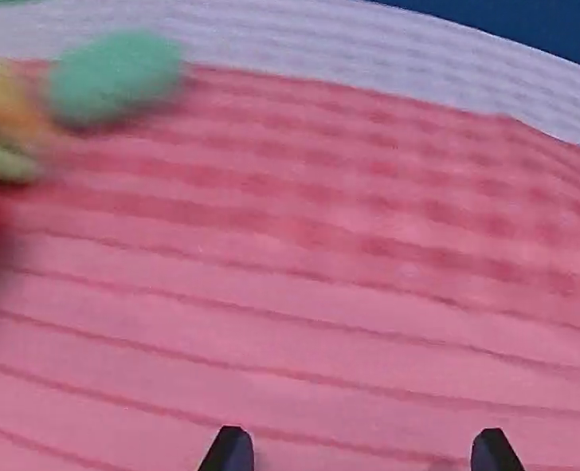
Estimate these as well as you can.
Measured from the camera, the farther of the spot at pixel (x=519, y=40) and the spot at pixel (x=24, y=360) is the spot at pixel (x=519, y=40).
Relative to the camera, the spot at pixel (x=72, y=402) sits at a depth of 13.5 centimeters.
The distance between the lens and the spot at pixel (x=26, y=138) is 19.2 centimeters.
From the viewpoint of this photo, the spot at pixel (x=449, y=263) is 18.2 centimeters away.
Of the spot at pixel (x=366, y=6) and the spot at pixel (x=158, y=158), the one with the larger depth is the spot at pixel (x=366, y=6).
